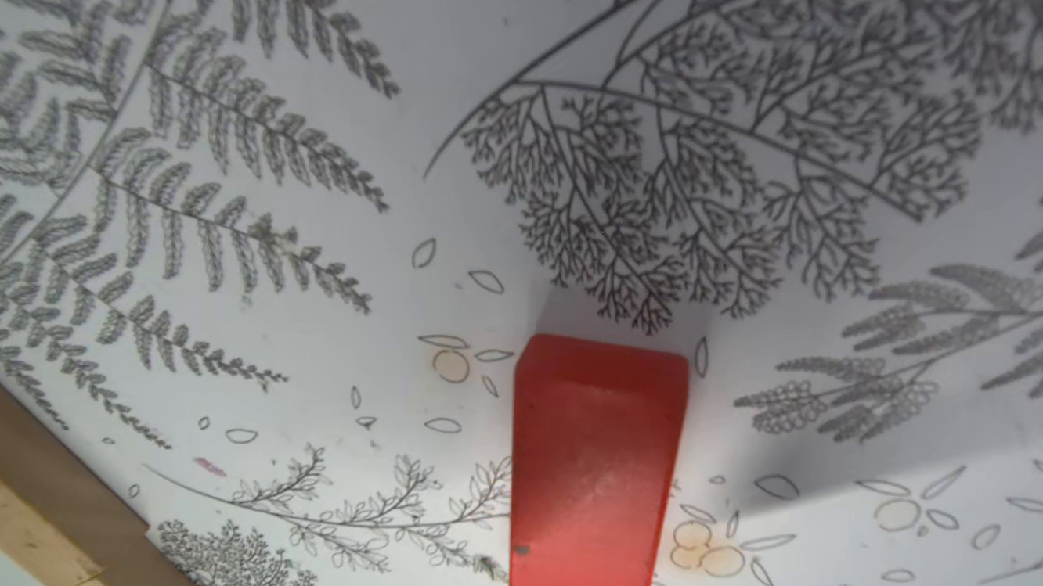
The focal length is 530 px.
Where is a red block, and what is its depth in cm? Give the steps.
Position in the image: (599, 397)
Endpoints: (512, 478), (666, 502)
Size in pixels = √((666 - 512)² + (502 - 478)²) = 156 px
True size ≈ 2.8 cm
Depth = focal length · true size / size in pixels = 530 · 2.8 / 156 = 9.5 cm
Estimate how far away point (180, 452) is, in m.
0.133
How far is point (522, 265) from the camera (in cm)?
9.8
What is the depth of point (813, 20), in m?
0.076
